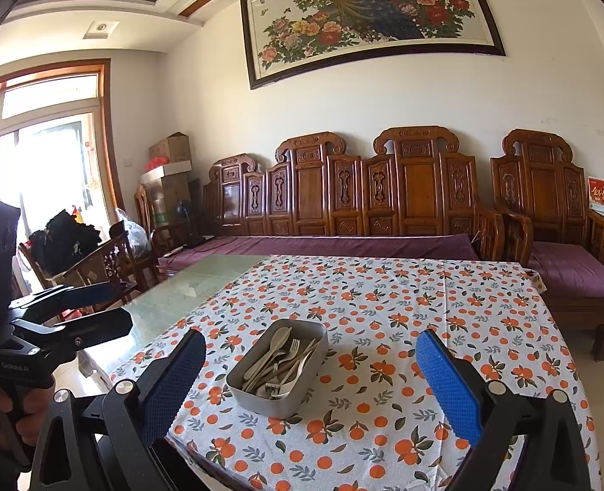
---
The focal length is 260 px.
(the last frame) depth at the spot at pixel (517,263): 0.67 m
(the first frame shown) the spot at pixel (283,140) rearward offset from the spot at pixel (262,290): 0.98 m
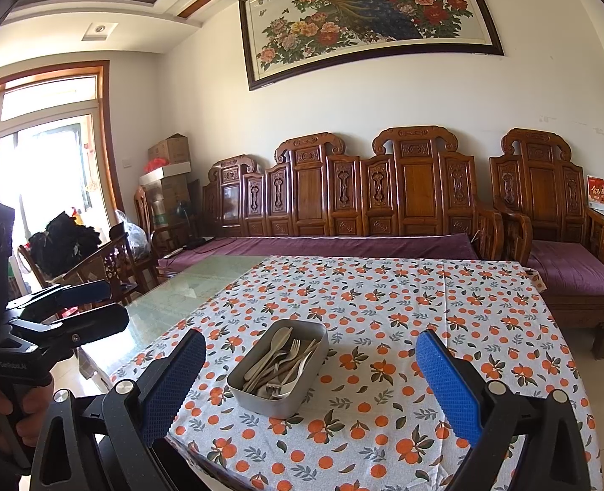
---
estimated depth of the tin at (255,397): 0.35 m
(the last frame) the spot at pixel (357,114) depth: 1.51 m
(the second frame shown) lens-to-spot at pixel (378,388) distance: 0.38 m
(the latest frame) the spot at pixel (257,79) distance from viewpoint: 1.69 m
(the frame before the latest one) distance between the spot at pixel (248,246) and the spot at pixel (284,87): 1.18 m
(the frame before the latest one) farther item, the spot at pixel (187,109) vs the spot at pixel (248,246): The spot at pixel (187,109)
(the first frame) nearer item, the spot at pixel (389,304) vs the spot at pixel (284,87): The spot at pixel (389,304)
